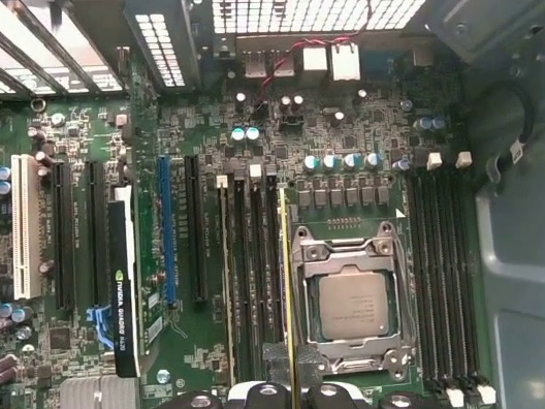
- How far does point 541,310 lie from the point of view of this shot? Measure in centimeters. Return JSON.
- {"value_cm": 22.5}
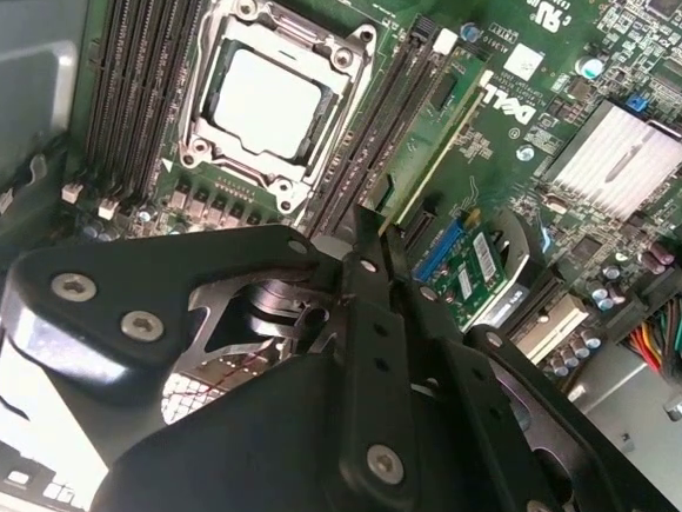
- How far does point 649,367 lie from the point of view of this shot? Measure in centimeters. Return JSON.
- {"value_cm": 24.9}
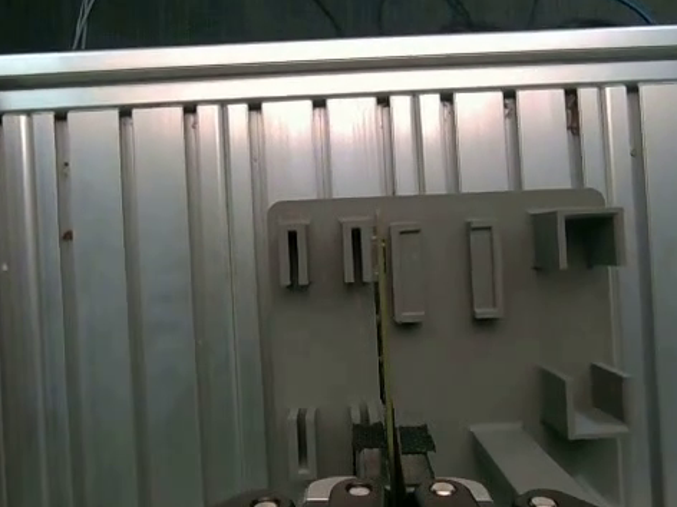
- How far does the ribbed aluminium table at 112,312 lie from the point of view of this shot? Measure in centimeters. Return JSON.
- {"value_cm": 35.0}
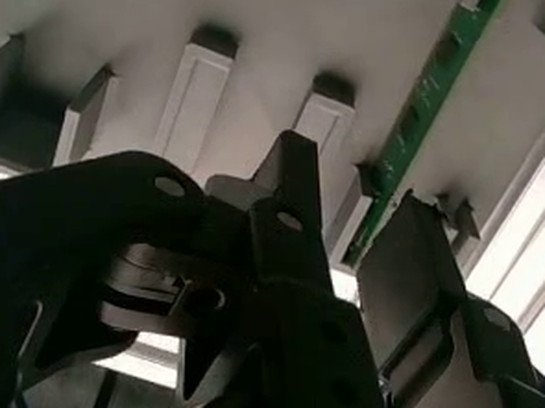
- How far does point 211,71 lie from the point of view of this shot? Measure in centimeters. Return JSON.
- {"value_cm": 26.6}
